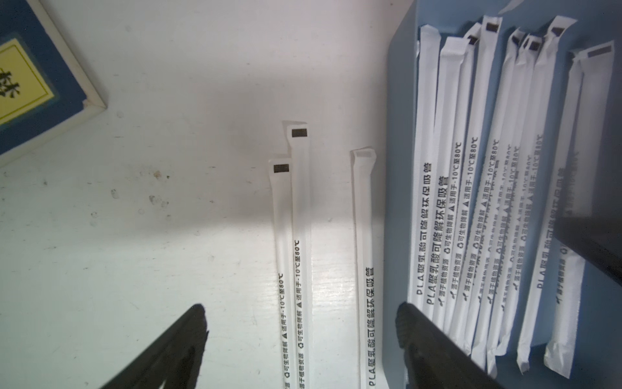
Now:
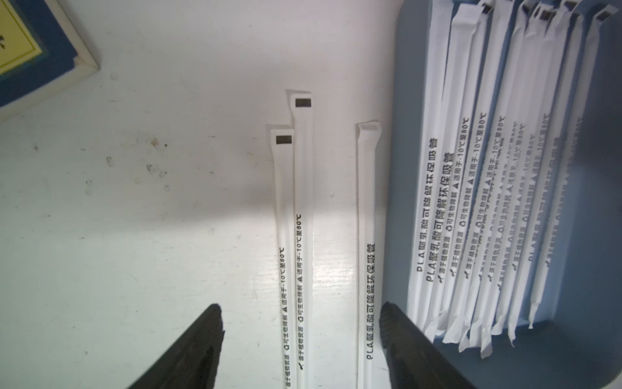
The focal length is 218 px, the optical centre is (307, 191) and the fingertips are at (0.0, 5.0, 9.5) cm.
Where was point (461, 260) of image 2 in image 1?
[460, 282]
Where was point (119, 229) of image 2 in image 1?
[122, 258]
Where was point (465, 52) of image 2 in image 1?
[454, 81]
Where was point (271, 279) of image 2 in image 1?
[270, 305]
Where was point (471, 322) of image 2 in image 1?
[471, 346]
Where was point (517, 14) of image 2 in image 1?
[507, 45]
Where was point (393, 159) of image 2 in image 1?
[388, 184]
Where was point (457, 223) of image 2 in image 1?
[455, 245]
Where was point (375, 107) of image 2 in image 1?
[369, 135]
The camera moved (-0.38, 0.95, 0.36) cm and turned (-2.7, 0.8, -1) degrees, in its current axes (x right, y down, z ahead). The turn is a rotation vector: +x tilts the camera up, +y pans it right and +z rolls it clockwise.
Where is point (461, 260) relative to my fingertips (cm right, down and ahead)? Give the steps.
Match in image 1: (460, 282)
Lens distortion: small, but non-square pixels can throw off triangulation
Depth ≈ 16.5 cm
Right of the camera ≈ 11.7 cm
Down from the camera ≈ 4.9 cm
From the fingertips = (right, down, depth) - fingertips = (11.7, 4.9, 16.5) - (0.0, 5.0, 9.5) = (11.7, -0.1, 7.0) cm
Would closing now pinch that exact spot? no
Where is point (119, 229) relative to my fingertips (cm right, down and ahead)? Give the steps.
Match in image 1: (122, 258)
Lens distortion: small
Corrected for the turn = (122, 258) rotated by (2.7, -0.8, 1) degrees = (118, 244)
Shift in y = 244 - 229 = 15 px
Pixels from centre = 244 - 191 = 53 px
Depth = (focal length · move down - pixels from centre · move ahead) / shift = (218 · 0.95 - 53 · 0.36) / 15 = (207.1 - 19.08) / 15 = 188.02 / 15 = 12.5 cm
Right of the camera ≈ -10.8 cm
Down from the camera ≈ 2.0 cm
From the fingertips = (right, down, depth) - fingertips = (-10.8, 2.0, 12.5) - (0.0, 5.0, 9.5) = (-10.8, -3.0, 3.0) cm
Would closing now pinch that exact spot? no
